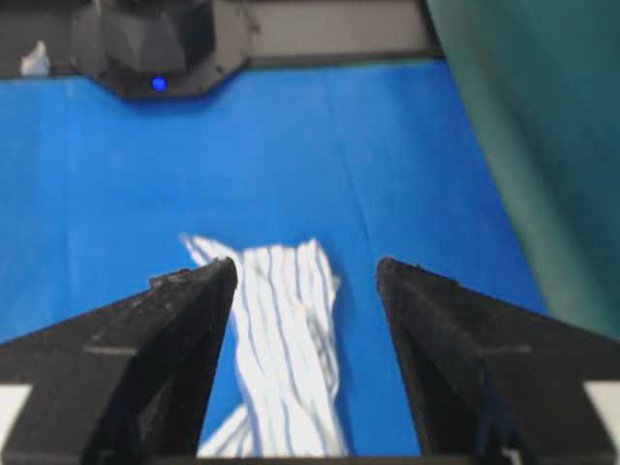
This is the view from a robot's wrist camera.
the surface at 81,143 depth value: 0.624 metres
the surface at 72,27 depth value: 0.691 metres
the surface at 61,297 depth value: 0.536 metres
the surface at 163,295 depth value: 0.112 metres
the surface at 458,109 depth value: 0.699 metres
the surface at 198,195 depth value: 0.605 metres
